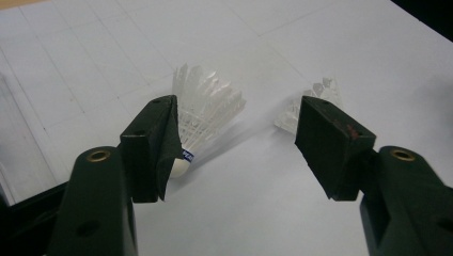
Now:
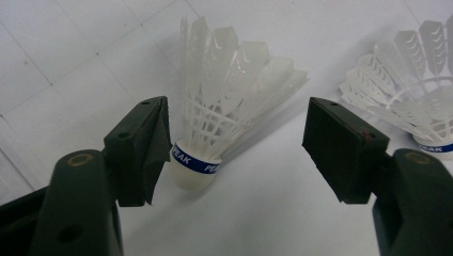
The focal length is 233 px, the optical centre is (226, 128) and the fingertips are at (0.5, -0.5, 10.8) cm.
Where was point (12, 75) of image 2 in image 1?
[60, 106]
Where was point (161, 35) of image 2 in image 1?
[160, 90]
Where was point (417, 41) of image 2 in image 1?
[323, 89]
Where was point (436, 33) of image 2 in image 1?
[328, 85]
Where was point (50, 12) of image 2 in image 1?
[94, 75]
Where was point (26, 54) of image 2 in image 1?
[72, 95]
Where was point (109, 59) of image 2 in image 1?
[125, 100]
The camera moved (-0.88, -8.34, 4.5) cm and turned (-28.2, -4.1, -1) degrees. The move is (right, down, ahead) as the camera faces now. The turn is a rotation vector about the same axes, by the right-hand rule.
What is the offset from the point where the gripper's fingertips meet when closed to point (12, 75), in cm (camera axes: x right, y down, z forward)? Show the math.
Same point in image 1: (60, 106)
Lens distortion: small
With the camera's turn undone = (60, 106) rotated by (28.2, 4.1, 1) degrees = (57, -25)
Parallax in y = -25 - 75 = -100 px
Pixels from centre = -25 - 128 = -153 px
Depth = (focal length * move down - pixels from centre * move ahead) / parallax = (233 * (-8.34) - (-153) * 4.5) / (-100) = (-1943.22 - (-688.5)) / (-100) = -1254.72 / (-100) = 12.5 cm
Right of the camera = (x - centre x) * depth / focal length = (12 - 226) * 12.5 / 233 = -11.5 cm
Down from the camera = (y - centre y) * depth / focal length = (75 - 128) * 12.5 / 233 = -2.8 cm
Offset = (right, down, depth) - fingertips = (-11.5, -2.8, 12.5) - (0.5, -0.5, 10.8) = (-12.0, -2.3, 1.7) cm
Would closing now pinch that exact spot? no
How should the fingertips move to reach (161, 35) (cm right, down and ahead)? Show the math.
Same point in image 1: (160, 90)
Lens distortion: small
With the camera's turn undone = (160, 90) rotated by (28.2, 4.1, 1) degrees = (166, -50)
Parallax in y = -50 - 35 = -85 px
Pixels from centre = -50 - 128 = -178 px
Depth = (focal length * move down - pixels from centre * move ahead) / parallax = (233 * (-8.34) - (-178) * 4.5) / (-85) = (-1943.22 - (-801)) / (-85) = -1142.22 / (-85) = 13.4 cm
Right of the camera = (x - centre x) * depth / focal length = (161 - 226) * 13.4 / 233 = -3.7 cm
Down from the camera = (y - centre y) * depth / focal length = (35 - 128) * 13.4 / 233 = -5.3 cm
Offset = (right, down, depth) - fingertips = (-3.7, -5.3, 13.4) - (0.5, -0.5, 10.8) = (-4.2, -4.8, 2.6) cm
Would closing now pinch that exact spot? no
